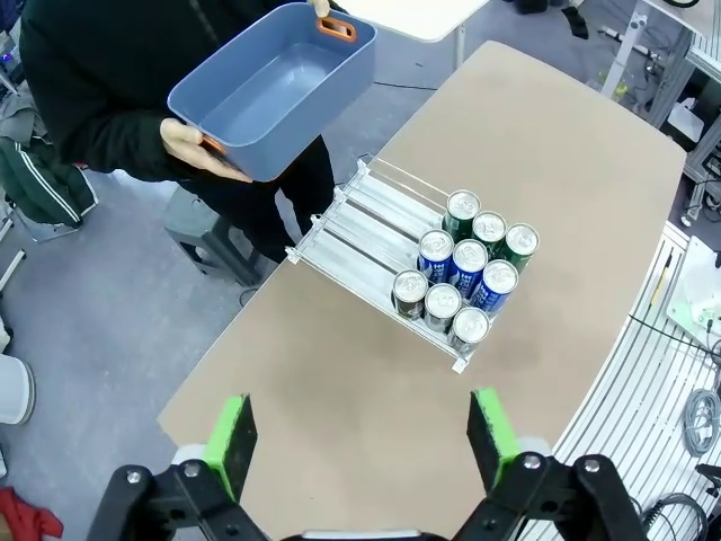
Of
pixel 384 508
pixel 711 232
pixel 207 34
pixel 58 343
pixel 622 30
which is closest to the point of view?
pixel 207 34

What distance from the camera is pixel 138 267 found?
1858 mm

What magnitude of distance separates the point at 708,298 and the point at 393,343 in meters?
0.722

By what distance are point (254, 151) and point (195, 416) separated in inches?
19.75

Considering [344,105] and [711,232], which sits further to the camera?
[711,232]

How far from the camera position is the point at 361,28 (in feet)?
1.774

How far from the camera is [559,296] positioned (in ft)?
2.196

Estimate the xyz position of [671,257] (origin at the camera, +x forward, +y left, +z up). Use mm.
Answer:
(790, -765, 39)

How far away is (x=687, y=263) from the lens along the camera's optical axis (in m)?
0.761

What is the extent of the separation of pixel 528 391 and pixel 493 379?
0.066m

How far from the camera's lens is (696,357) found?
697 mm

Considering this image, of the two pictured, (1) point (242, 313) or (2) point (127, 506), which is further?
(1) point (242, 313)

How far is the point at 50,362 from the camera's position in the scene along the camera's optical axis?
68.27 inches

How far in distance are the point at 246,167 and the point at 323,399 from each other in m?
0.400

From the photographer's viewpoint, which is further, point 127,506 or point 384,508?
point 384,508

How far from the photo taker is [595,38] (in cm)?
203.8

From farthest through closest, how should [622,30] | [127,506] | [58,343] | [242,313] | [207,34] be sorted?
[622,30] > [58,343] > [242,313] > [207,34] > [127,506]

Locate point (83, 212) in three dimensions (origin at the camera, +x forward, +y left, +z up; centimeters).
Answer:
(200.5, 165.5, 36.2)

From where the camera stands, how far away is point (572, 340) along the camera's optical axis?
641 millimetres

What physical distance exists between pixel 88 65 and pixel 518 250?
0.715 m

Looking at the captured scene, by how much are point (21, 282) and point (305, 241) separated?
94.55 inches

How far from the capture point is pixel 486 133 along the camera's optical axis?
80.5 cm

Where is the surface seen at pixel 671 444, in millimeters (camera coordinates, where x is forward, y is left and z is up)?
(646, -687, -379)
